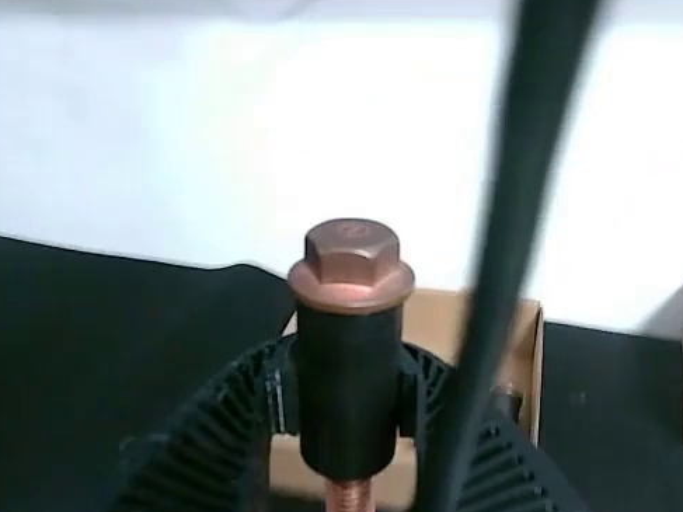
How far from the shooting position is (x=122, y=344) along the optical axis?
45.6cm

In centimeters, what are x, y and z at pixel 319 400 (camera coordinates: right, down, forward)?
(-0.4, 2.6, 11.3)

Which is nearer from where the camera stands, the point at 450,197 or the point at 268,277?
the point at 450,197

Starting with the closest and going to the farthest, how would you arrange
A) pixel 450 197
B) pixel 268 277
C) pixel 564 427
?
pixel 564 427
pixel 450 197
pixel 268 277

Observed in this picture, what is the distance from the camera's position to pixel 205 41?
0.445 meters

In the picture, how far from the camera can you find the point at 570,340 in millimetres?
413

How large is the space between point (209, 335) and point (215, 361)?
0.031 metres

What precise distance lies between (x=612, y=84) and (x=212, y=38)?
0.861 feet

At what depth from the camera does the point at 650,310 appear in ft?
1.323

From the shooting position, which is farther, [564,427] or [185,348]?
[185,348]

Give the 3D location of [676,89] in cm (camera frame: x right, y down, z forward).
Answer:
(18.5, -9.2, 34.2)

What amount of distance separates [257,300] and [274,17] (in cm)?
20.4

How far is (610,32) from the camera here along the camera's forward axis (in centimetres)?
34.2

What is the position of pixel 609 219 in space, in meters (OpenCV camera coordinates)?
(0.168, -0.023, 0.387)

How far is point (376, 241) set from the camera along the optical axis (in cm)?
10.4

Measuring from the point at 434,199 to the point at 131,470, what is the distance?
14.18 inches

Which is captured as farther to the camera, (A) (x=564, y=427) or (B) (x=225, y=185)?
(B) (x=225, y=185)

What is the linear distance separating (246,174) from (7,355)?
209mm

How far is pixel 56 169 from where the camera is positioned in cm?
55.5

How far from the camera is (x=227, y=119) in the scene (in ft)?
1.530

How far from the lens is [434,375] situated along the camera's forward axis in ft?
0.377

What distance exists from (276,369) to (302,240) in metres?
0.377

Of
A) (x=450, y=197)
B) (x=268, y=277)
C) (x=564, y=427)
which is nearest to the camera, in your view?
(x=564, y=427)
